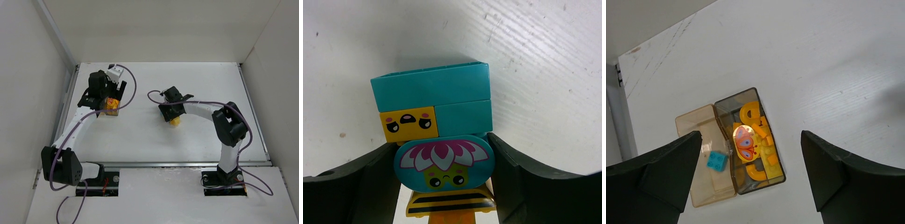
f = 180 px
<question>What is the Euclidean distance from the gripper fingertips to the smoky dark grey box at (728, 105)? Round it.</question>
<answer>21 cm</answer>
<question>Is the round butterfly tile at (744, 142) within a radius of 10 cm around the gripper fingertips?</question>
<answer>No</answer>
